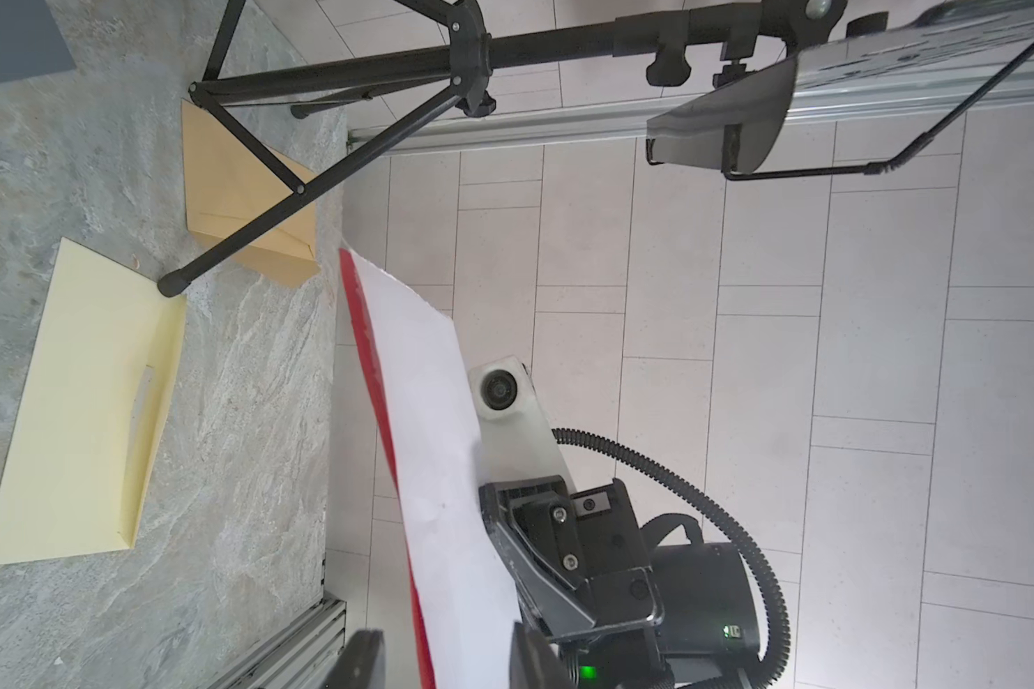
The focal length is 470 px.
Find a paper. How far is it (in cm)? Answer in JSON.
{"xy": [100, 381], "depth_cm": 37.5}
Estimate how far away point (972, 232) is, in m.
0.555
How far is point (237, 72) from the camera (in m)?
0.489
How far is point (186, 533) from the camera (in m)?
0.467
